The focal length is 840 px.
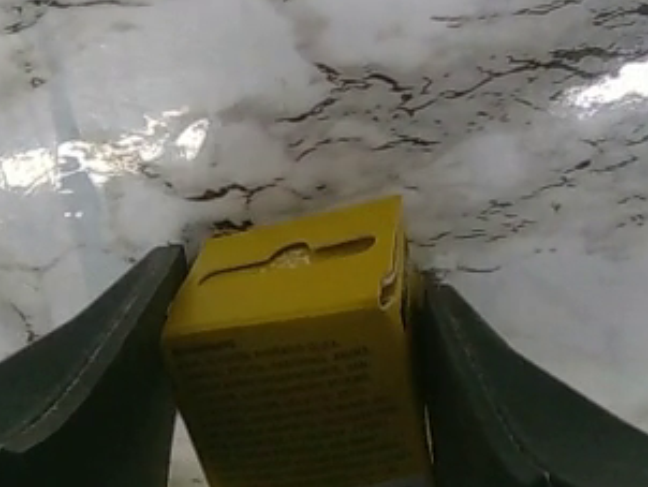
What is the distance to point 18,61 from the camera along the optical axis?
0.14 meters

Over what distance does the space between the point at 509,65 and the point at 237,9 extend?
0.146 ft

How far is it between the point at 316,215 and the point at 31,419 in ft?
0.23

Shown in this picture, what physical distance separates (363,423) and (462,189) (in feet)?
0.14

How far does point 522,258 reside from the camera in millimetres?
148

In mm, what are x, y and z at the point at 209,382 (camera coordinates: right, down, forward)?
(-17, 20, 124)

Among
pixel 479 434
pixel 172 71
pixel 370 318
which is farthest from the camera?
pixel 172 71

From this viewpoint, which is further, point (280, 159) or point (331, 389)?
point (280, 159)

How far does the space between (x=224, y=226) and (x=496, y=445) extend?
8.2 centimetres

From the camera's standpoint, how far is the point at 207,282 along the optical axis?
13.4 cm

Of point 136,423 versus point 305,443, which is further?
point 305,443

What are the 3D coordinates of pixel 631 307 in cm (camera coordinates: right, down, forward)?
(5.6, 1.2, 15.1)

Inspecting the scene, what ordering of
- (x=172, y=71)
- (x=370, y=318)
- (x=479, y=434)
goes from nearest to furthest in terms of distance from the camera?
(x=479, y=434)
(x=370, y=318)
(x=172, y=71)

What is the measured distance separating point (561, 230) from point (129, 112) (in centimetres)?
7.7

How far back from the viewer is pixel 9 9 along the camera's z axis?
13.6 centimetres

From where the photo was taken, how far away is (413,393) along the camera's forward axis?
0.12 metres

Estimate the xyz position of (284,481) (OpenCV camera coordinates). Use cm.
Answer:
(-0.6, 3.6, 13.1)

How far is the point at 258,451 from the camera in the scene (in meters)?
0.13

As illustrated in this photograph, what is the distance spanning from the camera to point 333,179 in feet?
0.47

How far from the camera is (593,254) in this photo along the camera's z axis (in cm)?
14.7

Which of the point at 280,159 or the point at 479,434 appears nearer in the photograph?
the point at 479,434

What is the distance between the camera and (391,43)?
0.13 m

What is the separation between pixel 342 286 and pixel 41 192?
6.3 centimetres
